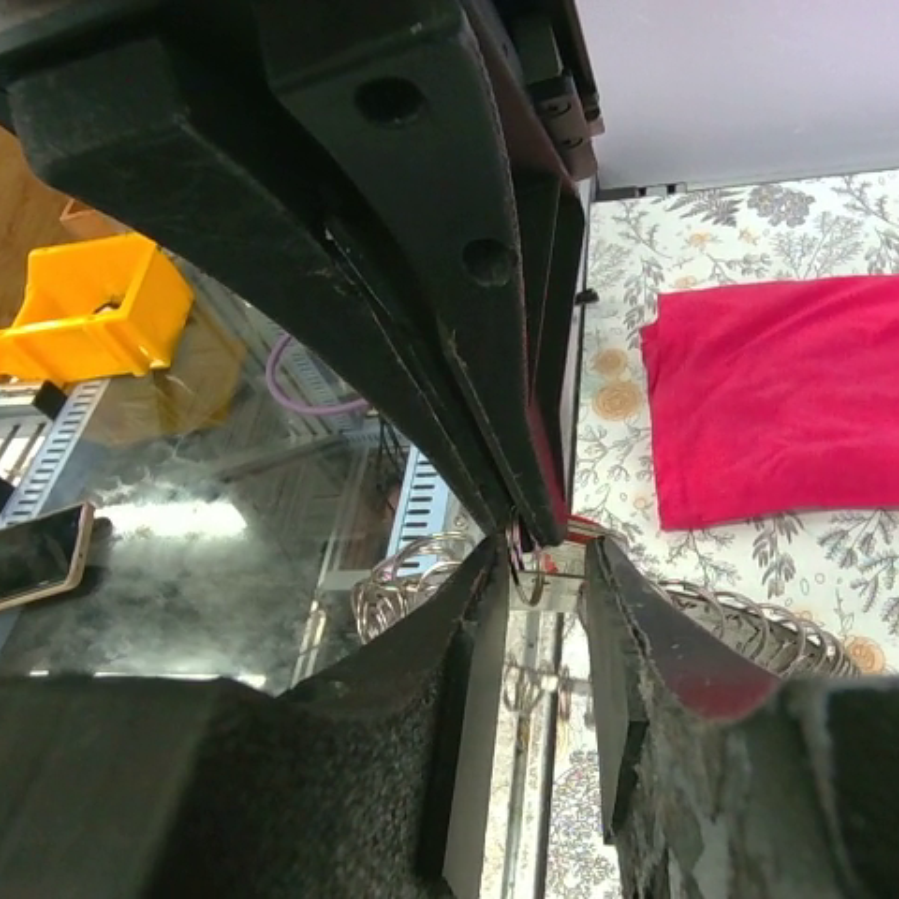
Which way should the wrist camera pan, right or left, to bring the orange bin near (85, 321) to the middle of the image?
left

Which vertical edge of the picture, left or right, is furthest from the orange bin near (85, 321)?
right

